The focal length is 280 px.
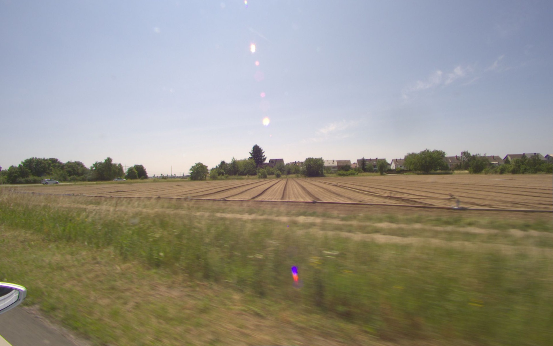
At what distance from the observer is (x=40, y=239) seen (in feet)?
25.1

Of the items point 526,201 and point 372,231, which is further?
point 526,201

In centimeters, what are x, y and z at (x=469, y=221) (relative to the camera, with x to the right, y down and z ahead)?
(527, 112, 774)

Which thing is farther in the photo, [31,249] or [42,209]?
[42,209]

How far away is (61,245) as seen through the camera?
264 inches

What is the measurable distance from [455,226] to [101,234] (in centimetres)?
908

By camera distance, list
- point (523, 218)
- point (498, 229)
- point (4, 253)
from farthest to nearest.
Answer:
point (523, 218)
point (498, 229)
point (4, 253)

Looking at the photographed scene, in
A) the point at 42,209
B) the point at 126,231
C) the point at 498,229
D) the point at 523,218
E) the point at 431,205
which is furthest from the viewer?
the point at 431,205

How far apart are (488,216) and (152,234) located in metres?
10.2

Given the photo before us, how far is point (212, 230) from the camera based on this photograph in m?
6.48

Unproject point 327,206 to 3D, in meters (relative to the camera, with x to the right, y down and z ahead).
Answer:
(2.32, 1.23, 12.90)

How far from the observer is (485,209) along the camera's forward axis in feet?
37.5

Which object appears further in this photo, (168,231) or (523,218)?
(523,218)

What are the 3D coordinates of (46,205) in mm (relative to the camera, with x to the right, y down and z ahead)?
(-8245, 926, 10119)

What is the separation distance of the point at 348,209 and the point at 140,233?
7.41m

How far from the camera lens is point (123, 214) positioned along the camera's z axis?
7.09 metres

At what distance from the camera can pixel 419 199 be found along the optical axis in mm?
15611

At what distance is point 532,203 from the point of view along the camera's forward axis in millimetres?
13301

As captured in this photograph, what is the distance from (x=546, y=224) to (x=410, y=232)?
3.58m

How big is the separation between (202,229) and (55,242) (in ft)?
14.2

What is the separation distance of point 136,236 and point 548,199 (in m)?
19.5

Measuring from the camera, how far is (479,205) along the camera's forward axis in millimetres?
13234

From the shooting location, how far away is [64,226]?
825cm
